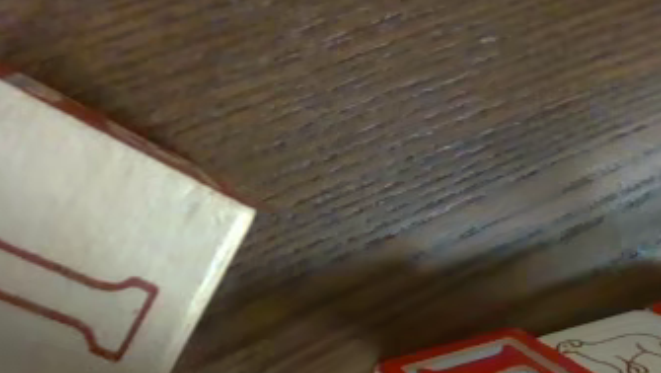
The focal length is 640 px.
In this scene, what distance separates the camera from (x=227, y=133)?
96 mm

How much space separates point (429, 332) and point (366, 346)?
1.2 cm

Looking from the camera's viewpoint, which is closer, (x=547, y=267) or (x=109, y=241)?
(x=109, y=241)

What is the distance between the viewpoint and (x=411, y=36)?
10.3 centimetres

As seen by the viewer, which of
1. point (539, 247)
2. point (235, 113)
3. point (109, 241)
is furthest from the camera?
point (539, 247)

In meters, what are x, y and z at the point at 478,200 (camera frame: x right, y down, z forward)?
(0.026, 0.002, 0.111)

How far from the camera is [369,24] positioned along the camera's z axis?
3.96 inches

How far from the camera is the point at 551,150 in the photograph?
0.114 m

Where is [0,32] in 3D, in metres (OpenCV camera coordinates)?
(-0.040, -0.019, 0.086)

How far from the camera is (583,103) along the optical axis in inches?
4.53

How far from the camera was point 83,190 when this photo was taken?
0.063 meters

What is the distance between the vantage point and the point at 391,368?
0.107m

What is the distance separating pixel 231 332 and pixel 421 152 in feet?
0.138

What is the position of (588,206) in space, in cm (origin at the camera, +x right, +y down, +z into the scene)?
(5.0, 0.4, 11.9)

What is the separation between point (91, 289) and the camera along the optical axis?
6.4 centimetres

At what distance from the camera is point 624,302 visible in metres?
0.126

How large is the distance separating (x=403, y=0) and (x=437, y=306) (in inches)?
2.03

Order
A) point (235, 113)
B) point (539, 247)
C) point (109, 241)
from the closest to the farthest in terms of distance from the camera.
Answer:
point (109, 241) < point (235, 113) < point (539, 247)

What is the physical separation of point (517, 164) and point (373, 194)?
28 millimetres

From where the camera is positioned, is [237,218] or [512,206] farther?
[512,206]

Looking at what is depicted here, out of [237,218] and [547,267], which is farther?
[547,267]

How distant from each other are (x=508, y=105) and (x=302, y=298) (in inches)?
1.90

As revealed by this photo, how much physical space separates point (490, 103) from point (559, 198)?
0.077ft
